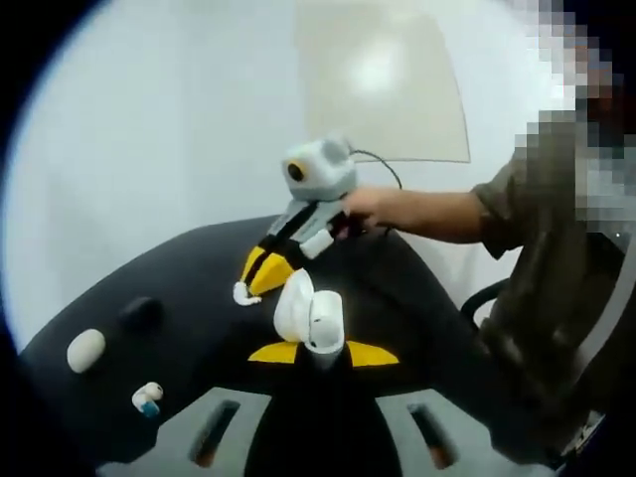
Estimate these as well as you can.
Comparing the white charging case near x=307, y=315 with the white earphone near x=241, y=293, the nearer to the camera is the white charging case.
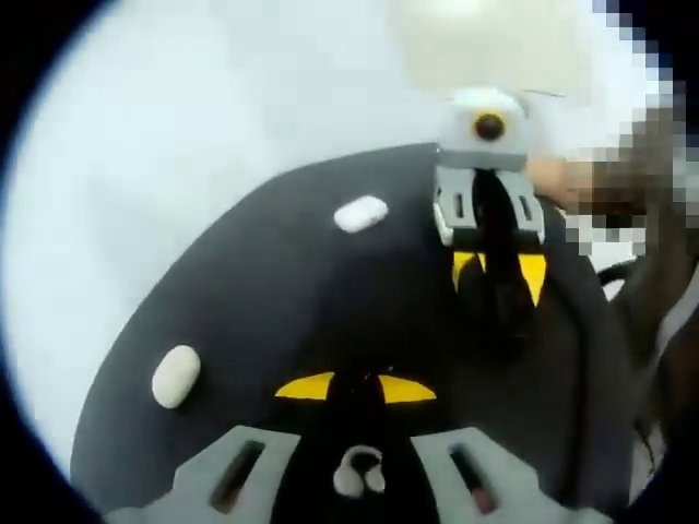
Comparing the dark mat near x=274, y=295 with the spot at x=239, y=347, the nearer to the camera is the spot at x=239, y=347.
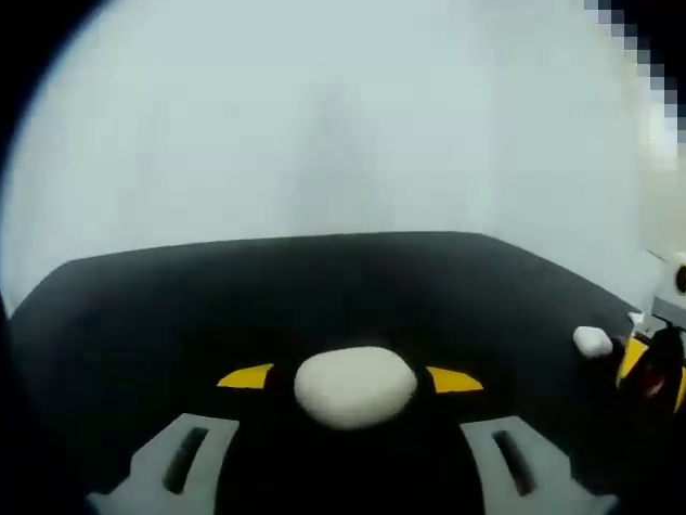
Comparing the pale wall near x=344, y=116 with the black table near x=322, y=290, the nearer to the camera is the black table.
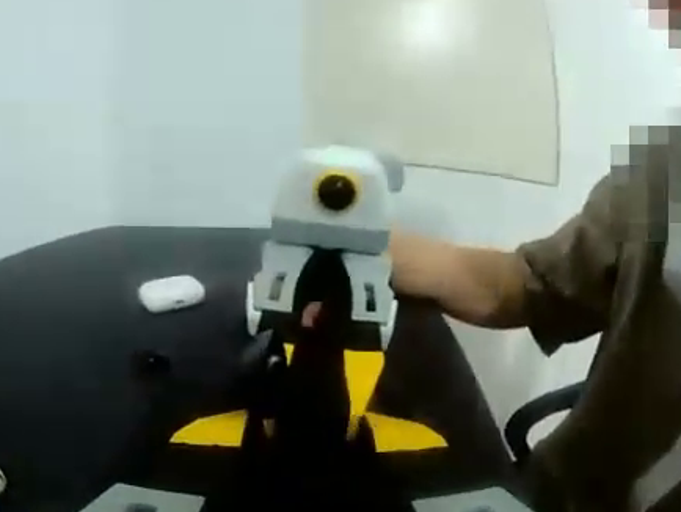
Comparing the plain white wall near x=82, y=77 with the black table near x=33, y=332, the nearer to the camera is the black table.
